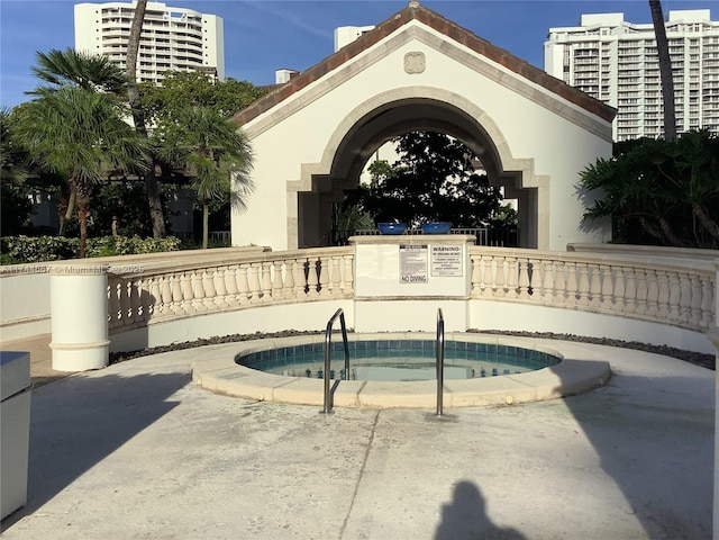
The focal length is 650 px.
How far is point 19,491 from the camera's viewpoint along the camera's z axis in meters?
4.14

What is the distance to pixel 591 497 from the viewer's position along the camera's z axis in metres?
4.34

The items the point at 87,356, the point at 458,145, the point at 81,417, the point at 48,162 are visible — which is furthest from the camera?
the point at 458,145

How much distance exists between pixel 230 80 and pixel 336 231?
2025 cm

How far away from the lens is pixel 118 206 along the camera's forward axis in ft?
80.1

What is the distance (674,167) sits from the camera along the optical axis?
13273 millimetres

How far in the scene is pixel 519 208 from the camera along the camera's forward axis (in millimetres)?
22344

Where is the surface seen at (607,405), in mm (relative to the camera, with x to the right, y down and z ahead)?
(2491, 1362, 6582)

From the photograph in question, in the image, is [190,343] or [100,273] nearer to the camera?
[100,273]

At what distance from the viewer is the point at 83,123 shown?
15.3 metres

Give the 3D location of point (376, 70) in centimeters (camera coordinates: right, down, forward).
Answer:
(45, -520, 1708)

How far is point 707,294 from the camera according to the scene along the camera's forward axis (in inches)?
347

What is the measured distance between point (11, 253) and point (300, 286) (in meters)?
7.26

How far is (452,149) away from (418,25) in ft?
42.4

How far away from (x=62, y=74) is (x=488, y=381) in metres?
15.4

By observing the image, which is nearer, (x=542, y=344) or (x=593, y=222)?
(x=542, y=344)

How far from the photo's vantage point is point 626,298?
33.9ft

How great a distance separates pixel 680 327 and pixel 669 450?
4704mm

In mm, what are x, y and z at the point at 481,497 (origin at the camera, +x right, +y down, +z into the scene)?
(808, 1507, 4336)

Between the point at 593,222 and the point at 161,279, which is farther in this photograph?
the point at 593,222

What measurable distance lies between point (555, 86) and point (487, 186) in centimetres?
1310

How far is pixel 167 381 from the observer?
7.82m

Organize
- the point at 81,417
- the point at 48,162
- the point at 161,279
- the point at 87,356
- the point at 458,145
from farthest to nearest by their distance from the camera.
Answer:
the point at 458,145
the point at 48,162
the point at 161,279
the point at 87,356
the point at 81,417
